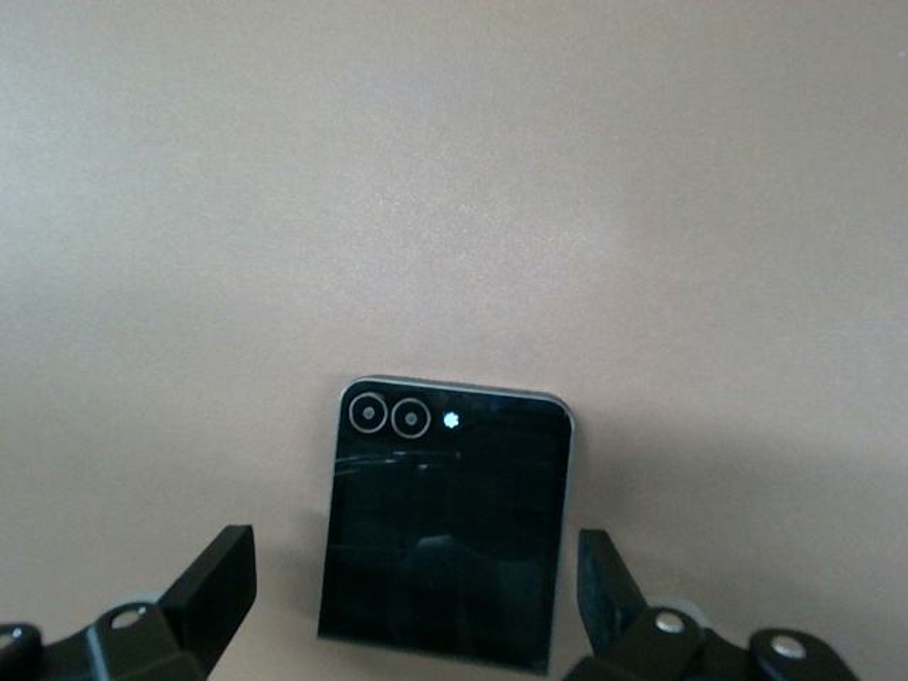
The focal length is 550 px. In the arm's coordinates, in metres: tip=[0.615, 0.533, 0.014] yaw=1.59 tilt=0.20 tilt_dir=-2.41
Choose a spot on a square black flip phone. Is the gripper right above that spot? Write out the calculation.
Square black flip phone: at (451, 471)
Where the gripper would land: (425, 535)
Error right in the image ~ 0.008 m
Error up in the image ~ 0.021 m
Image right, in the arm's axes = (cos(yaw), sin(yaw)) = (cos(1.59), sin(1.59)) = (-0.019, 1.000)
Image up, in the arm's axes = (-sin(yaw), cos(yaw)) = (-1.000, -0.019)
Move = error right * image right + error up * image up = 0.008 * (-0.019, 1.000) + 0.021 * (-1.000, -0.019) = (-0.021, 0.008) m
Goal = tip + move = (0.615, 0.533) + (-0.021, 0.008) = (0.594, 0.541) m
Length of the move = sqrt((-0.021)**2 + 0.008**2) = 0.022 m
Lined up (within 0.02 m)? 0.022 >= 0.02, so no
